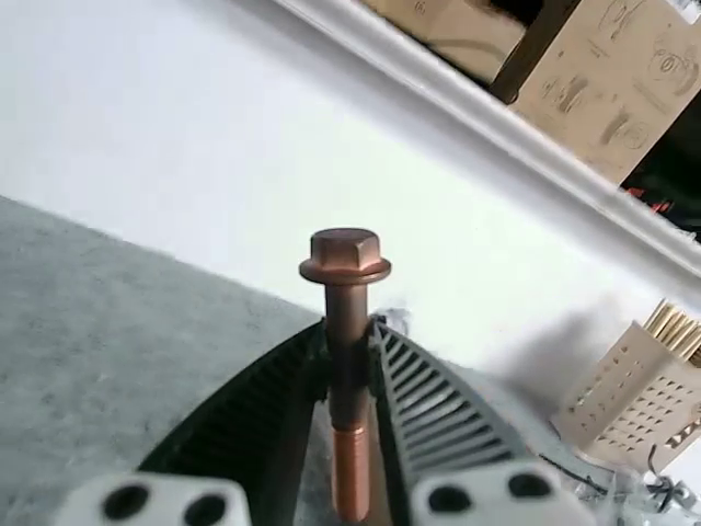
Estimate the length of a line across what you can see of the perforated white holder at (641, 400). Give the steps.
Real size ≈ 15.0 cm
Edge pixels: (598, 461), (677, 354)
Size in the image = sqrt((677 - 598)^2 + (461 - 354)^2) = 133 px
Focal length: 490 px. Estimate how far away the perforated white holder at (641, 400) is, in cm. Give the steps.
Depth = focal length * real size / size in the image = 490 * 15.0 / 133 = 55.3 cm
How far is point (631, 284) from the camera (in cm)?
61.3
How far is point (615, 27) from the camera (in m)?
0.479
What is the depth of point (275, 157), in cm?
43.6
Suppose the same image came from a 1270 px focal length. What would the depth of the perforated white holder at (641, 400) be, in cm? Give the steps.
Depth = focal length * real size / size in the image = 1270 * 15.0 / 133 = 143.2 cm
